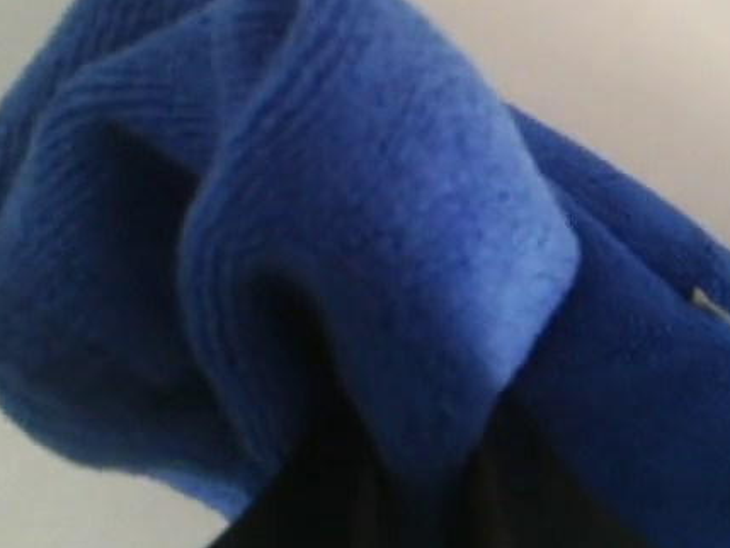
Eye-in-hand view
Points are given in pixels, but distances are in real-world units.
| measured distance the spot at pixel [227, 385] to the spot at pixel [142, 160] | 1.2 inches. |
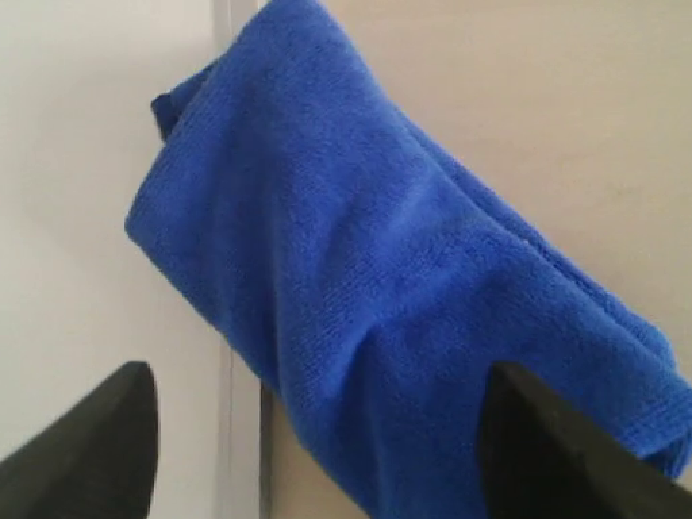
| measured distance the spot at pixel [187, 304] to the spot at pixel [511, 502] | 6.2 inches. |
